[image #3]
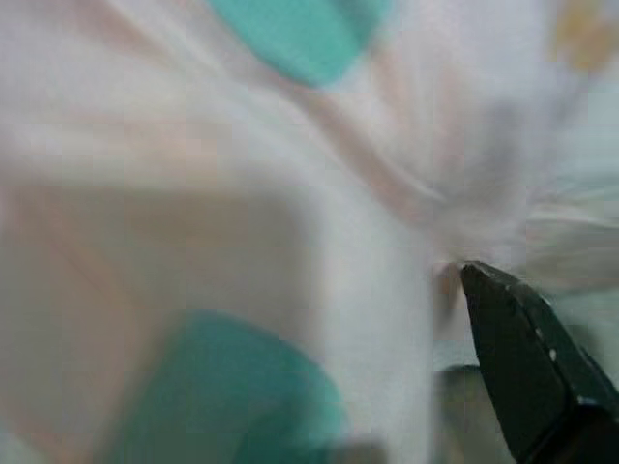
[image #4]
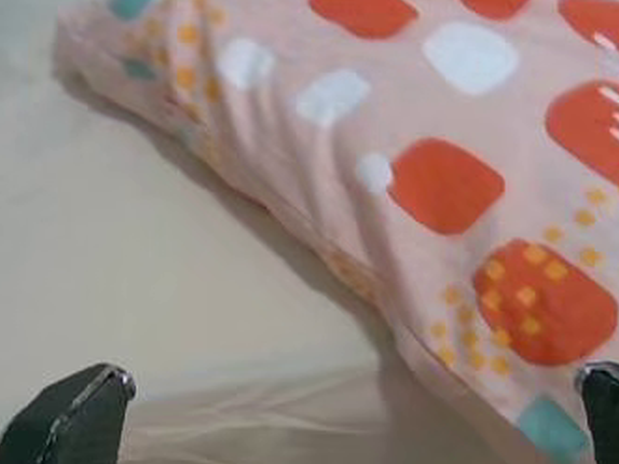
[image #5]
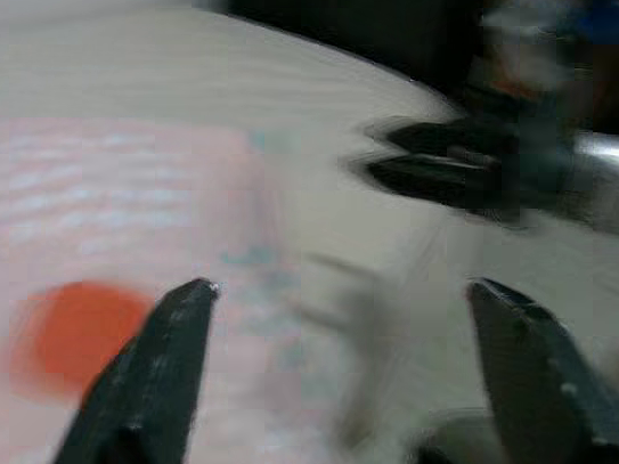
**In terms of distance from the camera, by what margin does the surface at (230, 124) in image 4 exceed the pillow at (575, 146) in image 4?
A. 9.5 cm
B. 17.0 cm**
A

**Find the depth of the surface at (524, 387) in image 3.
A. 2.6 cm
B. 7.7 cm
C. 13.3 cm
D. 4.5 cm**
B

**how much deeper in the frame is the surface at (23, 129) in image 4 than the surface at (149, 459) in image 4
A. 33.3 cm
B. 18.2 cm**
B

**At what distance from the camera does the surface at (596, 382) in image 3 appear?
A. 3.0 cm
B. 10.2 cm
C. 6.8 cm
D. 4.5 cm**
C

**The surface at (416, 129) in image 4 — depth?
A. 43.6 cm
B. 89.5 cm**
A

